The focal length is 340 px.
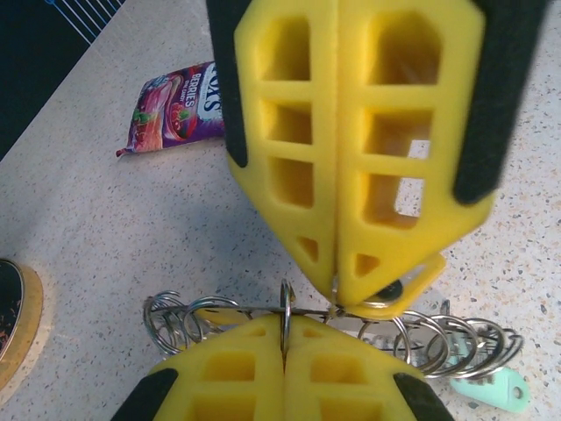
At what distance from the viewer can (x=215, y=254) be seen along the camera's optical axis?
1.000 ft

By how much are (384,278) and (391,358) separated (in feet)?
0.056

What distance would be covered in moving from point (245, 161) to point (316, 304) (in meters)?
0.203

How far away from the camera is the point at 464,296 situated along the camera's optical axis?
0.225 meters

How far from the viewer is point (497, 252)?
231 mm

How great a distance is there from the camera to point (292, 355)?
0.226 ft

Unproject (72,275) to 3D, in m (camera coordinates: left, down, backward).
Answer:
(0.215, 0.068, -0.349)

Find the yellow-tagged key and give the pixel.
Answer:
[424, 279]

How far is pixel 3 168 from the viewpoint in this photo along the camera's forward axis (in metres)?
0.498

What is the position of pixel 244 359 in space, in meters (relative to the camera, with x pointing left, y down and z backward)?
(0.008, 0.031, -0.071)

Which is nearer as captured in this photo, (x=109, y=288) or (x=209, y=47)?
(x=109, y=288)

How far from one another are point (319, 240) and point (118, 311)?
0.978 ft

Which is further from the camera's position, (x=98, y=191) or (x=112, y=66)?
(x=112, y=66)

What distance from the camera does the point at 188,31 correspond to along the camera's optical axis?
51.9 cm

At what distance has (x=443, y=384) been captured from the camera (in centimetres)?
20.5

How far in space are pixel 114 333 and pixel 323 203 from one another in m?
0.302

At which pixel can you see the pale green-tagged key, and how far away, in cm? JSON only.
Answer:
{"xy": [491, 386], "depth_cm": 18.8}

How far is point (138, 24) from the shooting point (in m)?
0.586

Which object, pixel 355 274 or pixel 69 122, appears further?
pixel 69 122
